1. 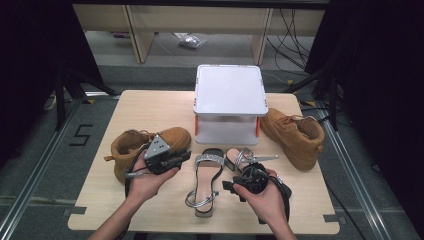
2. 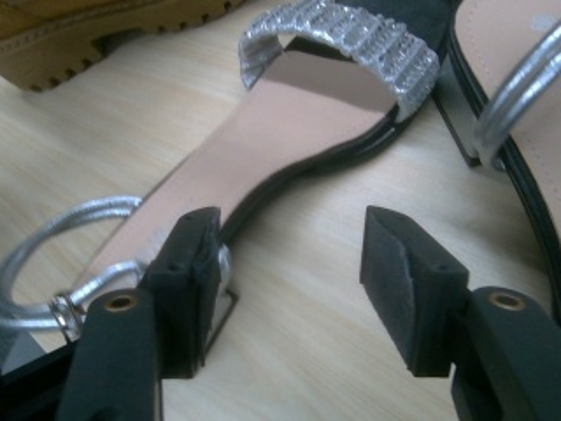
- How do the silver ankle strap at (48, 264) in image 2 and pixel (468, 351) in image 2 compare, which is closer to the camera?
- pixel (468, 351) in image 2
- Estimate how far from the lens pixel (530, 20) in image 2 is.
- The depth is 134 mm.
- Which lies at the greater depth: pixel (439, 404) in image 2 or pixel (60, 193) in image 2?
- Looks like pixel (60, 193) in image 2.
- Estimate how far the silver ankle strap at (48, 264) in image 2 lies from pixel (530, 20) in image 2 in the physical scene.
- 279 mm
